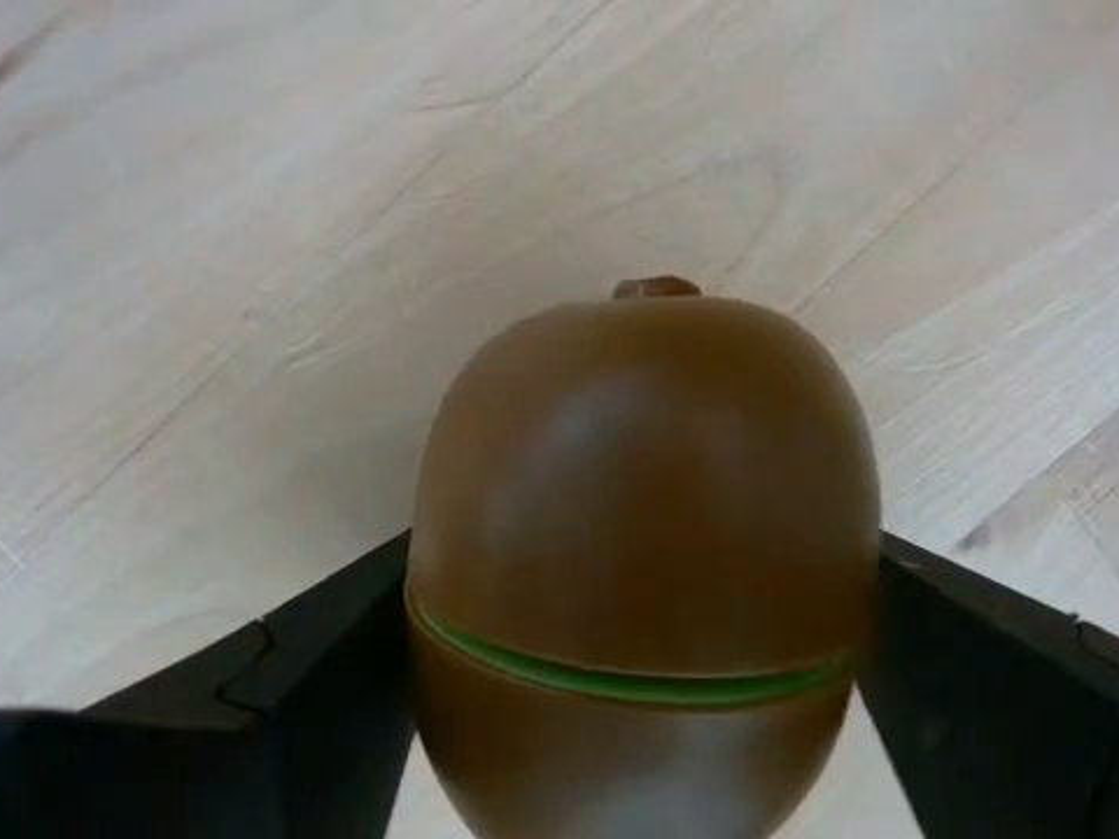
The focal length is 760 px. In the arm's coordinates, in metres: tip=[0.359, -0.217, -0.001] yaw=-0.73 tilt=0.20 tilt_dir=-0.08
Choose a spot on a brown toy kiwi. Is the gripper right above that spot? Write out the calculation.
Brown toy kiwi: pixel (644, 555)
Going straight down, the gripper lands at: (620, 558)
Error right in the image ≈ -0.008 m, after correcting for the viewing angle (in raw pixels, the point is right of the landing spot)
Error up in the image ≈ 0.018 m
Image right, in the arm's axes = (cos(yaw), sin(yaw)) = (cos(-0.73), sin(-0.73)) = (0.745, -0.667)
Image up, in the arm's axes = (-sin(yaw), cos(yaw)) = (0.667, 0.745)
Move = error right * image right + error up * image up = -0.008 * (0.745, -0.667) + 0.018 * (0.667, 0.745) = (0.006, 0.019) m
New position = tip + move = (0.359, -0.217) + (0.006, 0.019) = (0.365, -0.198) m
Distance to move = sqrt(0.006^2 + 0.019^2) = 0.01992 m
Lined up (within 0.02 m)? 0.01992 < 0.02, so yes
